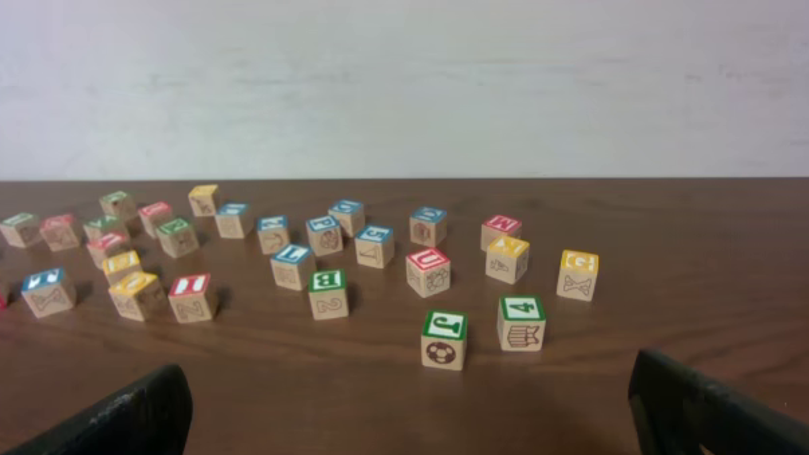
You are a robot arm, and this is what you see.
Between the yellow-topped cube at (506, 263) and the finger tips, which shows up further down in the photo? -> The finger tips.
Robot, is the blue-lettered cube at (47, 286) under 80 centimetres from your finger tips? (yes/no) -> Yes.
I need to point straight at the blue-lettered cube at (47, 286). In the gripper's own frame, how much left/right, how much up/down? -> 31.7 centimetres to the left / 12.7 centimetres down.
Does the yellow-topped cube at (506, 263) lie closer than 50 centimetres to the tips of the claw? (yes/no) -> Yes.
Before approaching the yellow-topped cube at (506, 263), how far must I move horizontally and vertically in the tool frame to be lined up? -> 9.5 centimetres to the right / 11.3 centimetres down.
